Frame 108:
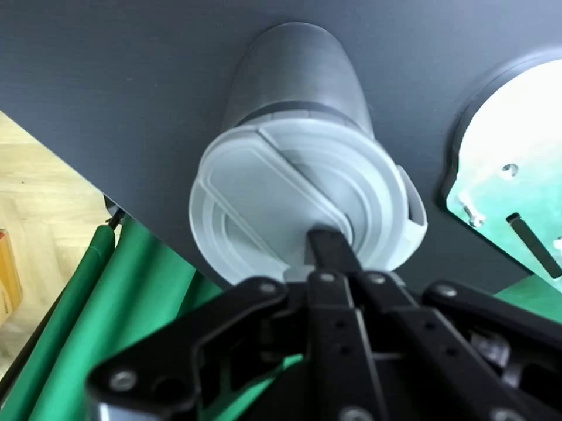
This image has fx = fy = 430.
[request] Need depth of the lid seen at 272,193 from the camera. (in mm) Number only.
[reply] 167
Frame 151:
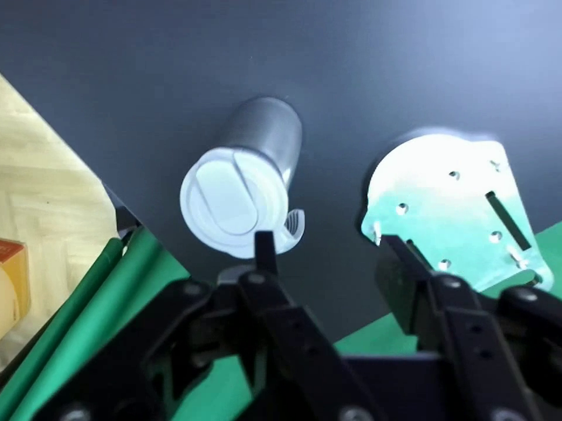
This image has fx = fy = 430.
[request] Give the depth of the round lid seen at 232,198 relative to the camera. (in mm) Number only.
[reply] 336
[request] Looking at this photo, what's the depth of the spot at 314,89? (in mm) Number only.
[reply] 530
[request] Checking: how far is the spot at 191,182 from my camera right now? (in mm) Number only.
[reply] 341
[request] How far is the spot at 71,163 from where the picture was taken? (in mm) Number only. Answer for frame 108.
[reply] 423
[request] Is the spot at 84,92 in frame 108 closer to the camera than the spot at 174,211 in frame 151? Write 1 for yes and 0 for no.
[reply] 1
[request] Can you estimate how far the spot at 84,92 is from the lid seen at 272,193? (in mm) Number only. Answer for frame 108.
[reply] 300
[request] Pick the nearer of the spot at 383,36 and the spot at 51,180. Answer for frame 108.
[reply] spot at 383,36
